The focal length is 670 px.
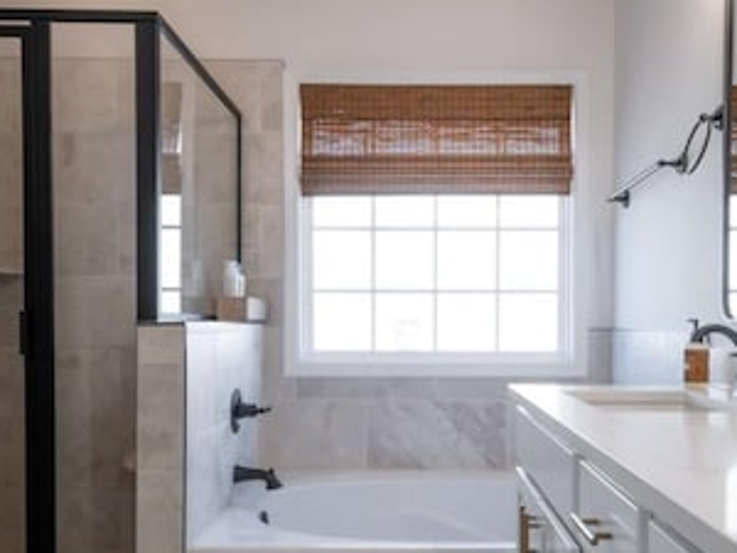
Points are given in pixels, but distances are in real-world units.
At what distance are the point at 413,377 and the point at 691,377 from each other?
1.31 metres

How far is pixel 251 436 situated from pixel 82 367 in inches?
27.9

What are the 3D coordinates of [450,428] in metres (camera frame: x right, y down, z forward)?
(0.35, 0.64, 2.73)

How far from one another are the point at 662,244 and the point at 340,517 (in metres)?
1.55

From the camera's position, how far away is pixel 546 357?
2778 millimetres

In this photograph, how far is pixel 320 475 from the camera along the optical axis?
266cm

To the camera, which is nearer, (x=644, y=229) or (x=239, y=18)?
(x=644, y=229)

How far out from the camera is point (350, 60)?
114 inches

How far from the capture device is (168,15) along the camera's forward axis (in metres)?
2.98

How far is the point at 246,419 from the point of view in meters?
2.65

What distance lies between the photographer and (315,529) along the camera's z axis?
2512 mm

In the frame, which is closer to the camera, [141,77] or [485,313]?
[141,77]

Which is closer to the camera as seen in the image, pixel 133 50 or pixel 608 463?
pixel 608 463

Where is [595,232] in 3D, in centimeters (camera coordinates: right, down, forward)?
(96, -18, 277)

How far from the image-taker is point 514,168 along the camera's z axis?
280 centimetres

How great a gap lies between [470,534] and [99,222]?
5.98 feet

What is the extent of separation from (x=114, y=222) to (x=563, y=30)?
195 cm

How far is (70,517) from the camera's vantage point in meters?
2.12

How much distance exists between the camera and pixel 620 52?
275 centimetres

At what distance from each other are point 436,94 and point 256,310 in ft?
3.76

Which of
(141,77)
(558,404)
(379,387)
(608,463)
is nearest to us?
(608,463)

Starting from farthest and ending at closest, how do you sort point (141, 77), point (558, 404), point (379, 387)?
point (379, 387), point (141, 77), point (558, 404)

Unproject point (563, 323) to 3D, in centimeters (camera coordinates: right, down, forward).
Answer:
(84, 21, 280)
